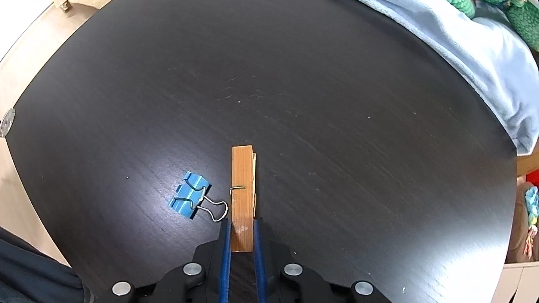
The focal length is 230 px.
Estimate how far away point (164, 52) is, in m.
0.174
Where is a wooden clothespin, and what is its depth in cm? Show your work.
Location: (243, 194)
Opposite edges: (243, 145), (243, 251)
Size in the image = 251 - 145 = 106 px
Actual size ≈ 6.2 cm
Distance from the camera = focal length · actual size / size in the image = 230 · 6.2 / 106 = 13.5 cm
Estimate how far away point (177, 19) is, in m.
0.187
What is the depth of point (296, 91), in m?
0.157
